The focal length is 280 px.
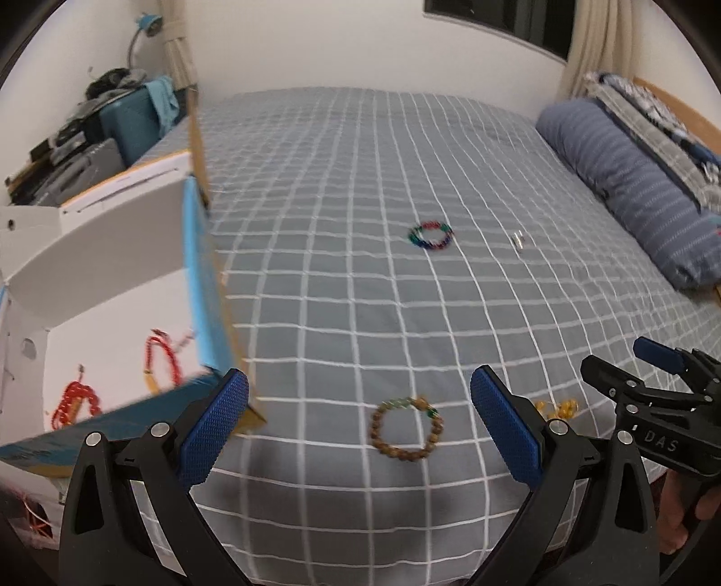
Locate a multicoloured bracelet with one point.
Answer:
(431, 235)

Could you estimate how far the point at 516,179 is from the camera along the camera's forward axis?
0.565m

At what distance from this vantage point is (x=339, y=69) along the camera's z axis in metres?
0.833

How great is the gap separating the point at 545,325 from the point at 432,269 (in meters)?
0.155

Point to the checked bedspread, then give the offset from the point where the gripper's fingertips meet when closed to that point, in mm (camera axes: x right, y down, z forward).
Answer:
(361, 180), offset (5, -242, 339)

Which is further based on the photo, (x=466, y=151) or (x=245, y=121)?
(x=245, y=121)

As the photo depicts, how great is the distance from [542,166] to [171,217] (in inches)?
37.48

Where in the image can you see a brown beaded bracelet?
(406, 428)

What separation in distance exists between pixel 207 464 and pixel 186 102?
4.478 feet

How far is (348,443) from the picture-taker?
0.642 ft

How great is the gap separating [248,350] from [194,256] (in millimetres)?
113

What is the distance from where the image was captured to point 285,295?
0.284m

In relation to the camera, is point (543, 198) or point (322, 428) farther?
point (543, 198)

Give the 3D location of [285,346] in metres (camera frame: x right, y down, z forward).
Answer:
(-0.067, 0.047, 0.247)

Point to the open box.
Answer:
(198, 270)

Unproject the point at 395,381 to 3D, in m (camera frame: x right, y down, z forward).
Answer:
(0.033, 0.075, 0.234)

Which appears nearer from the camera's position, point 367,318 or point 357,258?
point 367,318

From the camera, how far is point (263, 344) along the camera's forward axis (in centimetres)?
24.8

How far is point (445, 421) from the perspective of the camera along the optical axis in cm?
20.9

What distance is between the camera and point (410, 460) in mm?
187

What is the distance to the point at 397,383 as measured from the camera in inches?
9.15
